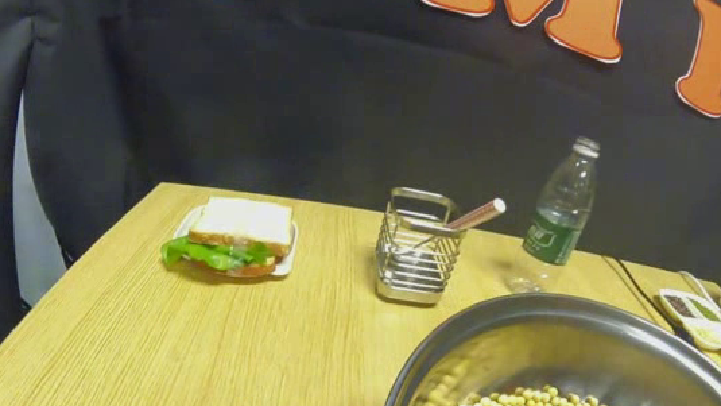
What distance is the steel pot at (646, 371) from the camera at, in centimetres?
Approximately 22.3 centimetres.
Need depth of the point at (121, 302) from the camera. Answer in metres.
Approximately 0.330 metres.
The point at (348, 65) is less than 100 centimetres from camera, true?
Yes.
